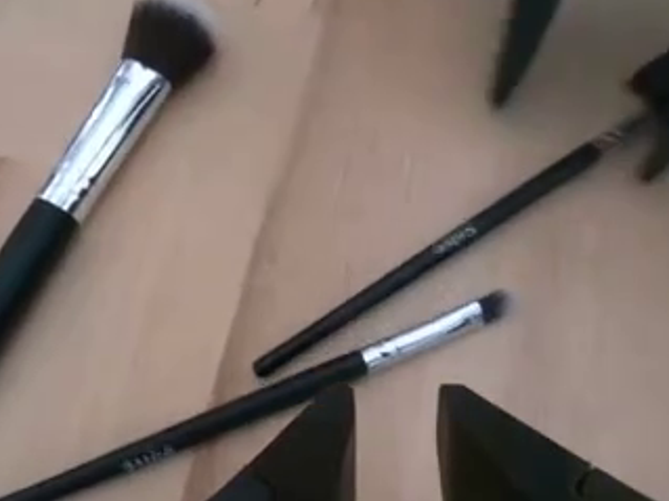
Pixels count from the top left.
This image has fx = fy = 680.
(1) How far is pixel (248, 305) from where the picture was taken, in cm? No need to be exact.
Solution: It's roughly 16 cm from the lens.
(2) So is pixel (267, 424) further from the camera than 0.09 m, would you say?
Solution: yes
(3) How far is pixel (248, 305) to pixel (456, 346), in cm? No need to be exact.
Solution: approx 5 cm
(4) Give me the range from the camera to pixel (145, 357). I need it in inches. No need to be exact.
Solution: Approximately 6 in.
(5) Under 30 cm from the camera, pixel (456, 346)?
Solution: yes
